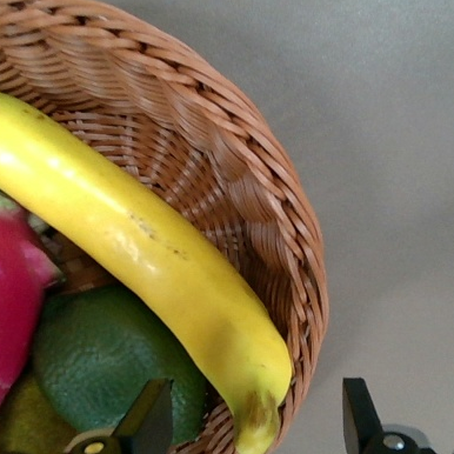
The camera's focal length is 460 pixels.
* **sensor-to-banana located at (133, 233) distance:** 17.7 cm
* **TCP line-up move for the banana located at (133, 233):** 4.8 cm to the left / 5.7 cm up
